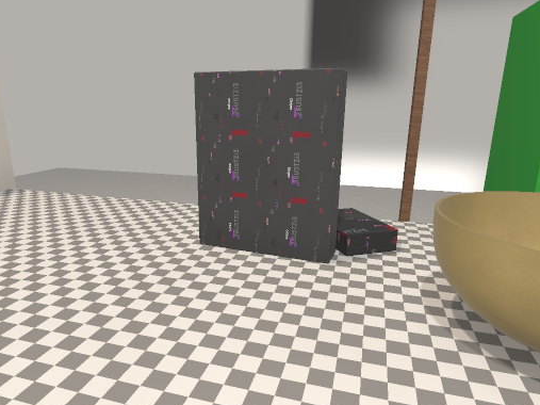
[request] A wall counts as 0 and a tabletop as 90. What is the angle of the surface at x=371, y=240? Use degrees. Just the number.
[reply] 0
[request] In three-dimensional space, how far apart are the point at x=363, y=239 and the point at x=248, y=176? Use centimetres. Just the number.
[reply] 12.9
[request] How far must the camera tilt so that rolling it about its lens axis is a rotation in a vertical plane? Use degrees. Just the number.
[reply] 14
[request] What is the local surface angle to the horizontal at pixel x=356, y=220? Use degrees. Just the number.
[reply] 0
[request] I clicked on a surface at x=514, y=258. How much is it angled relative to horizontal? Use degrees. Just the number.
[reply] 89
